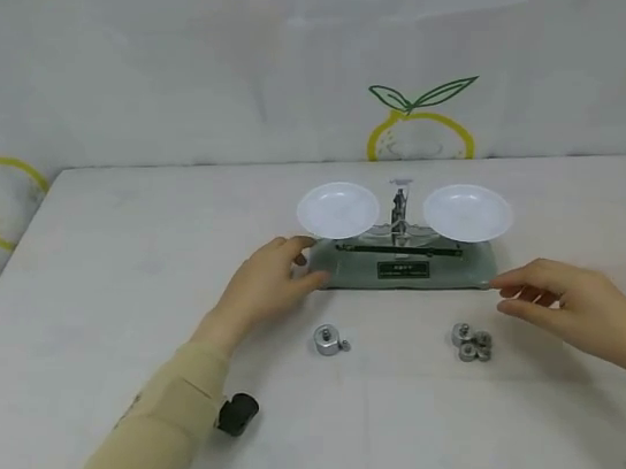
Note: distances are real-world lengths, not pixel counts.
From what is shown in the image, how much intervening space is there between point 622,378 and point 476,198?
21.2 centimetres

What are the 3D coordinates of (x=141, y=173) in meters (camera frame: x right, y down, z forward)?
(-0.249, -0.097, 0.760)

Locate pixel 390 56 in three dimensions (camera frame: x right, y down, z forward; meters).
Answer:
(0.082, -0.206, 0.547)

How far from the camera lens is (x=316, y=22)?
510mm

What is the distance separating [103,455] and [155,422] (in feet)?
0.131

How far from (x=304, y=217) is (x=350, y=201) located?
0.050 metres

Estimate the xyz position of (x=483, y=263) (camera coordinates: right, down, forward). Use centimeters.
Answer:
(17.4, 3.0, 57.7)

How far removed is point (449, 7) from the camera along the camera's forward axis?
0.491m

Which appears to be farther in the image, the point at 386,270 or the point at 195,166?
the point at 195,166

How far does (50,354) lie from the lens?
60.7cm

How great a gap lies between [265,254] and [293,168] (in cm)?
24.5

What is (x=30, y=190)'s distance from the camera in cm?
73.5

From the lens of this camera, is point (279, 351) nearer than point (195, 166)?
Yes

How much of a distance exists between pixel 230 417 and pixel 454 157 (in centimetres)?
43.6

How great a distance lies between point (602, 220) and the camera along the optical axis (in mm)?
613

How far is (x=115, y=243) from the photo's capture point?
0.697 metres

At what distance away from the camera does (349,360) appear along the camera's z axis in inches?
21.81

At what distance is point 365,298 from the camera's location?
1.933 feet

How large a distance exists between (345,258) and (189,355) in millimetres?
219

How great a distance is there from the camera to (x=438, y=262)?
581mm
